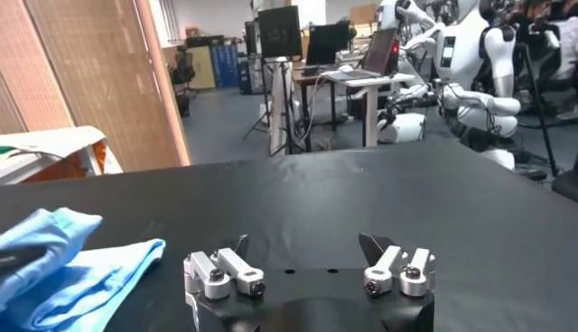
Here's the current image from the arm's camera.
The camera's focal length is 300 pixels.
Weighing the spot at [79, 129] against the shirt near [63, 262] for camera distance, the nearer is the shirt near [63, 262].
The distance between the lens and the spot at [13, 112] is 1.9 m.
From the viewpoint of this photo, the spot at [344, 14] is 5.9 m away.
Along the optical axis, the spot at [294, 142] is offset behind the spot at [44, 98] by 0.8 m.
